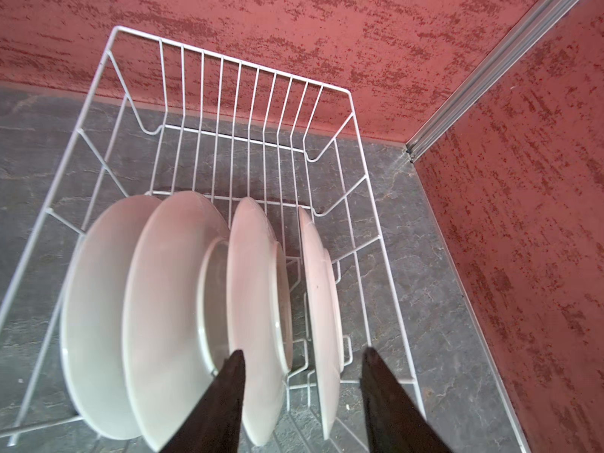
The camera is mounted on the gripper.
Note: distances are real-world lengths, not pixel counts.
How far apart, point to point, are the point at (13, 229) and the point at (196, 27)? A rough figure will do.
32 cm
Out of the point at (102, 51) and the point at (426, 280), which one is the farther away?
the point at (426, 280)
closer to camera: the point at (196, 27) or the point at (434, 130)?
the point at (196, 27)
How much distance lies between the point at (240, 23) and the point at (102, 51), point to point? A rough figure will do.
20 cm
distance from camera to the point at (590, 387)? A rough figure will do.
38 cm
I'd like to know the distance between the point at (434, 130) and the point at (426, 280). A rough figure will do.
34 cm
